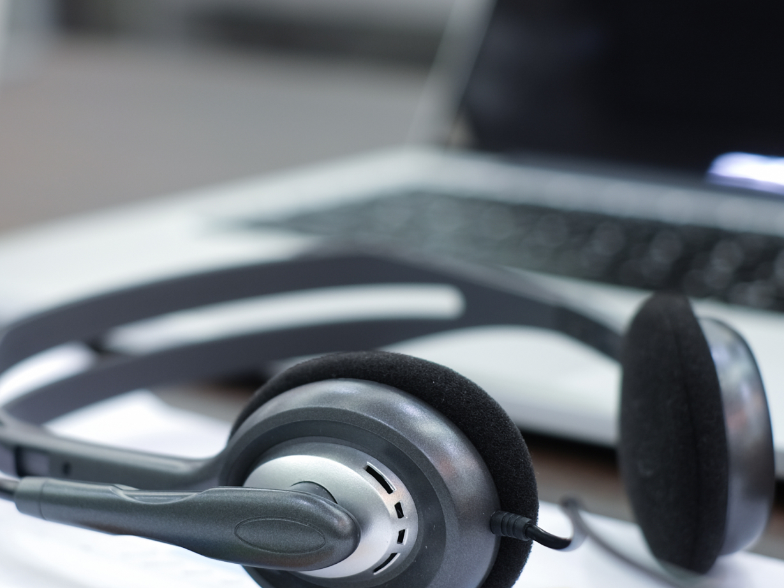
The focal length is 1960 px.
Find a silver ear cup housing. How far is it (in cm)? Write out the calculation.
Location: (743, 437)
Edge pixels: (731, 328), (752, 543)
Apparent size = sqrt((752 - 731)**2 + (543 - 328)**2) = 216 px
Actual size ~ 4.5 cm
Distance from the camera = focal length * actual size / apparent size = 1960 * 4.5 / 216 = 40.8 cm
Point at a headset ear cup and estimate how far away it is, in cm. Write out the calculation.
Location: (675, 435)
Edge pixels: (659, 293), (687, 569)
Apparent size = sqrt((687 - 659)**2 + (569 - 293)**2) = 277 px
Actual size ~ 5.8 cm
Distance from the camera = focal length * actual size / apparent size = 1960 * 5.8 / 277 = 41.0 cm
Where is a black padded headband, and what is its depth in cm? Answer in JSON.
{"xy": [223, 356], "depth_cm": 54.4}
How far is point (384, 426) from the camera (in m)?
0.387
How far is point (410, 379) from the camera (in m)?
0.396
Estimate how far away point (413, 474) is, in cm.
38.6
